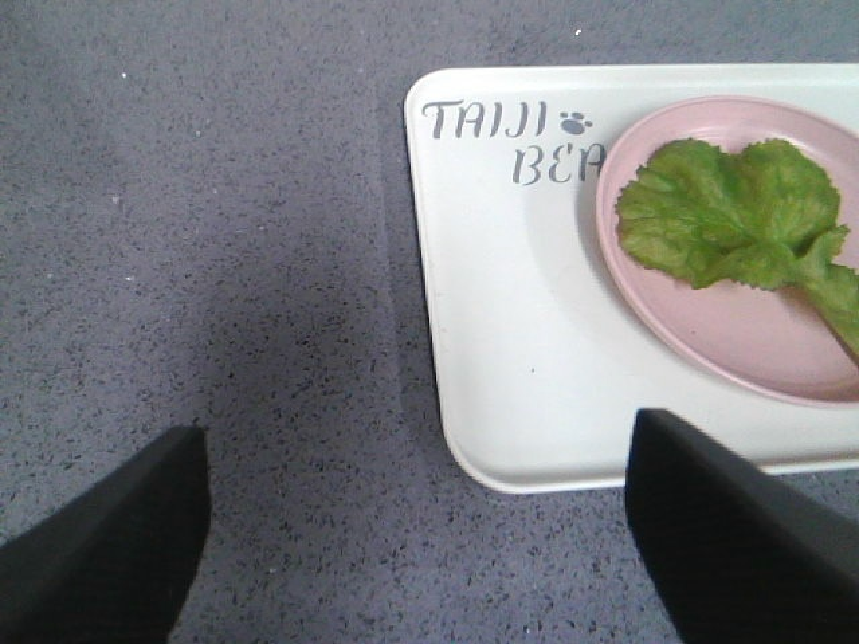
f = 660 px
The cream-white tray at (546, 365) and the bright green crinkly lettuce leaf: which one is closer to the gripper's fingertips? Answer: The cream-white tray.
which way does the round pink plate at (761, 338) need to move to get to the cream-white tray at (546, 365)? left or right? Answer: Left.
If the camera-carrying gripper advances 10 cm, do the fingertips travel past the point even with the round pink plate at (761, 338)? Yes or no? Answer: No.
